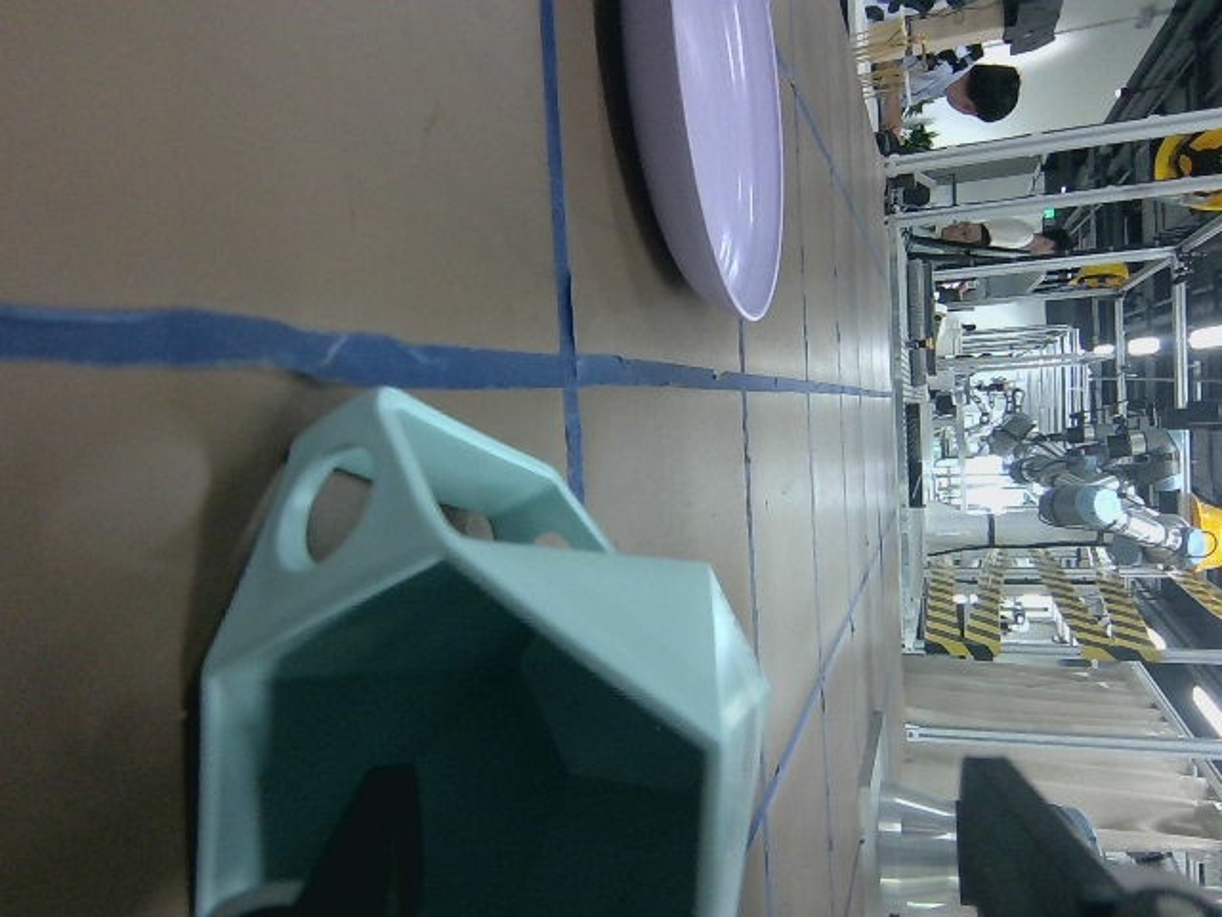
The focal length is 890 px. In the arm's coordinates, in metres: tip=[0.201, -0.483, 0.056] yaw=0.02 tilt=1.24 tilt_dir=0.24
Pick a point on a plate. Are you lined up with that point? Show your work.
Plate: pixel (697, 56)
Where the gripper would land, going straight down: (429, 760)
Gap right in the picture: about 0.225 m
Gap up in the picture: about 0.269 m
Picture right, in the arm's axes = (cos(yaw), sin(yaw)) = (cos(0.02), sin(0.02)) = (1.000, 0.020)
Picture up, in the arm's axes = (-sin(yaw), cos(yaw)) = (-0.020, 1.000)
Move = gap right * picture right + gap up * picture up = 0.225 * (1.000, 0.020) + 0.269 * (-0.020, 1.000) = (0.220, 0.274) m
Goal = tip + move = (0.201, -0.483) + (0.220, 0.274) = (0.421, -0.209) m
Length of the move = sqrt(0.220^2 + 0.274^2) = 0.351 m
Lined up (within 0.02 m)? 0.351 >= 0.02, so no
